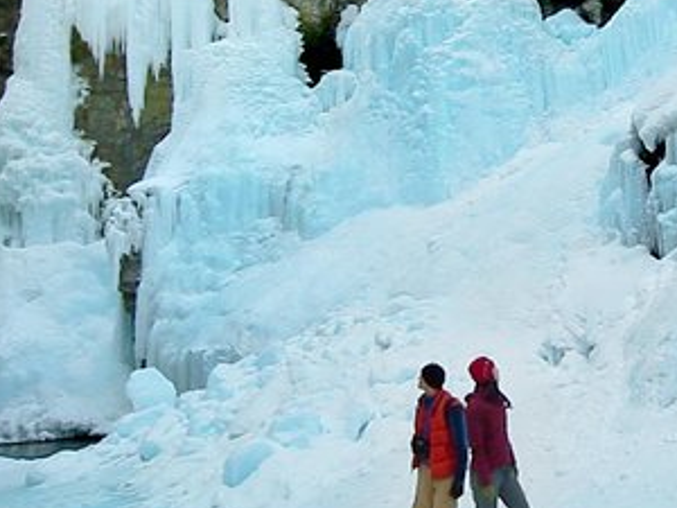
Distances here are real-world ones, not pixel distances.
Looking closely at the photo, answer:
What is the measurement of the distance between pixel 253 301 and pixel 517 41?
729 centimetres

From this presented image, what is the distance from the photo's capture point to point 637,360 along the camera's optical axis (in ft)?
23.3

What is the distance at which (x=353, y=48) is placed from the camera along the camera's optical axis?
693 inches

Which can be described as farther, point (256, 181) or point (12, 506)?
point (256, 181)

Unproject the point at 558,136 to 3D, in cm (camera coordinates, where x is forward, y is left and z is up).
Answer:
(1464, -411, 219)

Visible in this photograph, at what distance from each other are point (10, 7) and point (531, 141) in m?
15.8

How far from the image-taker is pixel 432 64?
1563cm

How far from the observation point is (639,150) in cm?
926

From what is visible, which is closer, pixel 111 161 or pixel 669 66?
pixel 669 66

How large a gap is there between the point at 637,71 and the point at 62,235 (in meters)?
14.1

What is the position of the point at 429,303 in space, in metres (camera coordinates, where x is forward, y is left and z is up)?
(12.00, -1.37, -0.72)

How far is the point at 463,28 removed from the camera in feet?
51.8

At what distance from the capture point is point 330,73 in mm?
18385

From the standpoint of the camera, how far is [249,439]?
945cm

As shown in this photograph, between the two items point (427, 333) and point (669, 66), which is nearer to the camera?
point (427, 333)

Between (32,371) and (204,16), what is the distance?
9296mm

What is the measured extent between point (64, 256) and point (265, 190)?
19.1 ft

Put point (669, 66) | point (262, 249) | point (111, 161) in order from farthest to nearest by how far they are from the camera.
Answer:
point (111, 161)
point (262, 249)
point (669, 66)

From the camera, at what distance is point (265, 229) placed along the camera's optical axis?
1698cm

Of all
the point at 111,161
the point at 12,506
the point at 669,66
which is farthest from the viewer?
the point at 111,161

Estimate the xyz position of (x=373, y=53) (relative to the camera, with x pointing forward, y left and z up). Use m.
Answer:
(16.70, -0.75, 4.25)

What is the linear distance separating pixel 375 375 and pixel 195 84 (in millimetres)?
11876

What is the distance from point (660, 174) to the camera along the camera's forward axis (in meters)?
8.42
